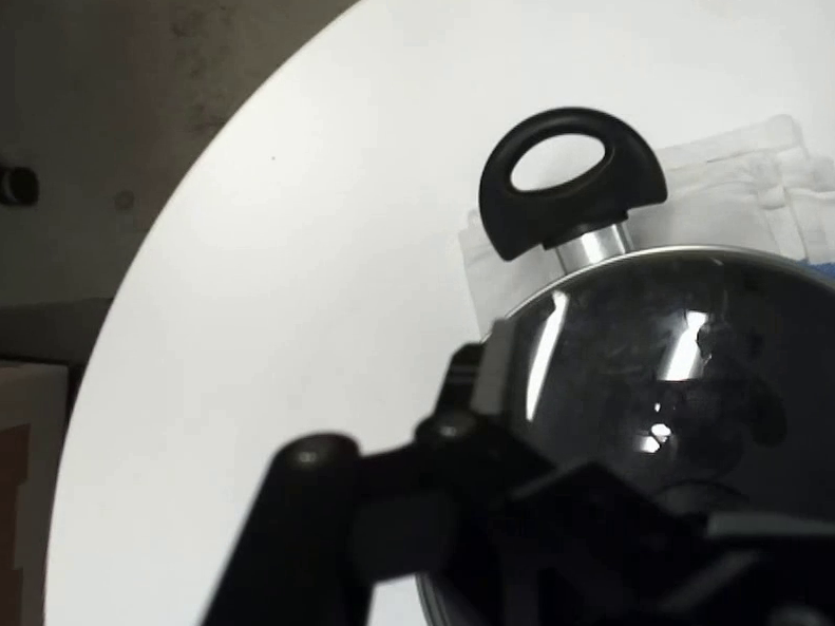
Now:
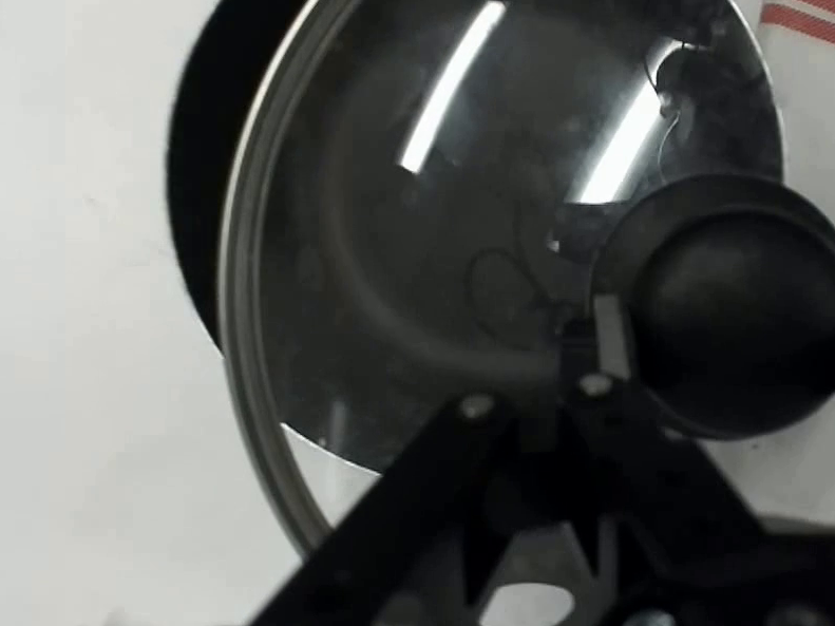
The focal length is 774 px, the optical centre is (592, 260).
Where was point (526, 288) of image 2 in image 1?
out of view
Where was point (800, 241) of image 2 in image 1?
out of view
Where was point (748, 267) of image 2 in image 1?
out of view
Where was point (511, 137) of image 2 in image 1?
hidden
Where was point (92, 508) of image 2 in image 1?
out of view
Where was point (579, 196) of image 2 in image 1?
out of view
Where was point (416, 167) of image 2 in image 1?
hidden
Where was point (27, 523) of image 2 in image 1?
out of view
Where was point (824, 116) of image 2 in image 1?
out of view
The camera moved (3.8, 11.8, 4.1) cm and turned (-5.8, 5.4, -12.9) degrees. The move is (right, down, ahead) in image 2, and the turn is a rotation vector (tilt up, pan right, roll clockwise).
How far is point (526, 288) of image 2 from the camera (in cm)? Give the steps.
Same point in image 1: out of view, so can't triangulate
Depth by eye: about 22.6 cm
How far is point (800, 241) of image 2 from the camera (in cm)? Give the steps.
Same point in image 1: out of view, so can't triangulate
Depth by eye: about 15.9 cm
